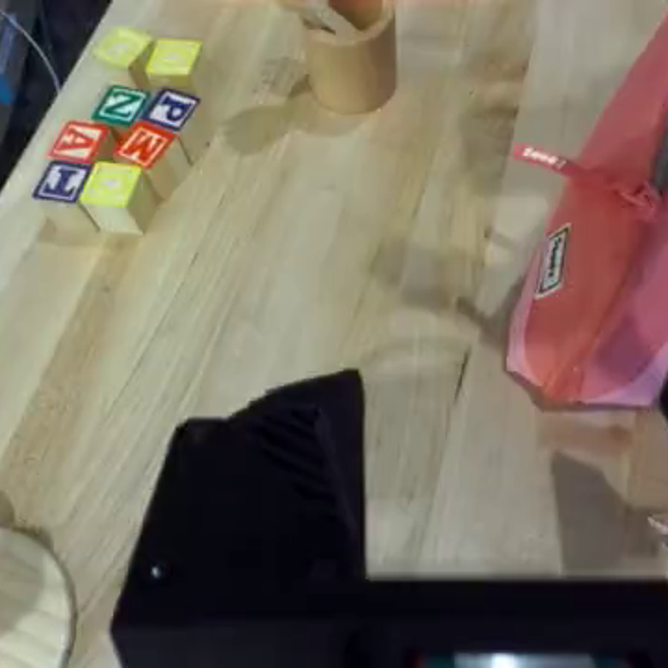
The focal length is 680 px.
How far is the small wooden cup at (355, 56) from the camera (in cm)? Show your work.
Real size ≈ 5.6 cm
Edges: (307, 56), (396, 56)
Apparent size = 396 - 307 = 89 px
Depth = focal length × real size / apparent size = 680 × 5.6 / 89 = 42.8 cm
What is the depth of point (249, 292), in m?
0.395
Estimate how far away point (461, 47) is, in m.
0.467
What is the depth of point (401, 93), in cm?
45.2
